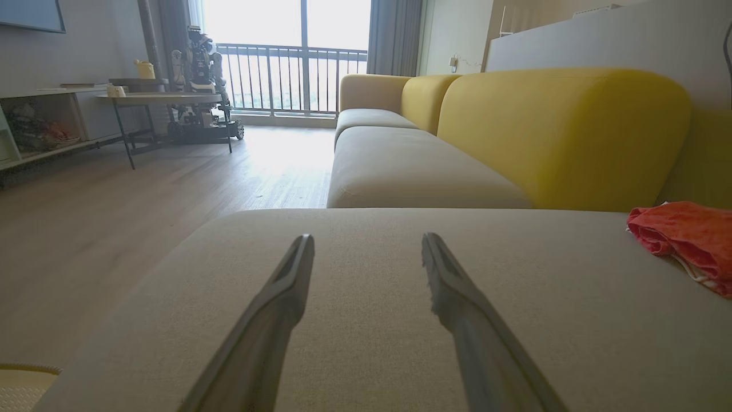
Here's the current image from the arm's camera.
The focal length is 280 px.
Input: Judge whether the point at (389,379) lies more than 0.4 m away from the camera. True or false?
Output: false
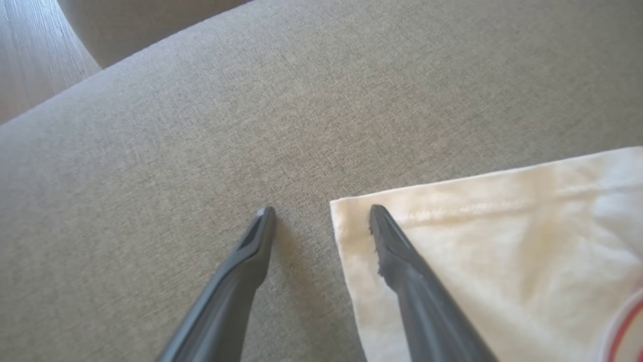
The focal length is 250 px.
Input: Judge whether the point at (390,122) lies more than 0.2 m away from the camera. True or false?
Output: false
